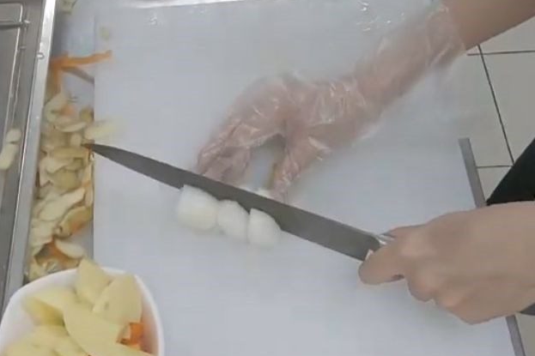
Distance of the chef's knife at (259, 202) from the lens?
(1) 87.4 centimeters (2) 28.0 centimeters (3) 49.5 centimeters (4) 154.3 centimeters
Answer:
1
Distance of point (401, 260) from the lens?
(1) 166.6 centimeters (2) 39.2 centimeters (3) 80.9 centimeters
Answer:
3
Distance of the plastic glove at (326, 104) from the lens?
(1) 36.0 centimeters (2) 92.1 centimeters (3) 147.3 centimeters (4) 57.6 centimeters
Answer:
2
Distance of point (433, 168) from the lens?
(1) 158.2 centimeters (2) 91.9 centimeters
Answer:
2
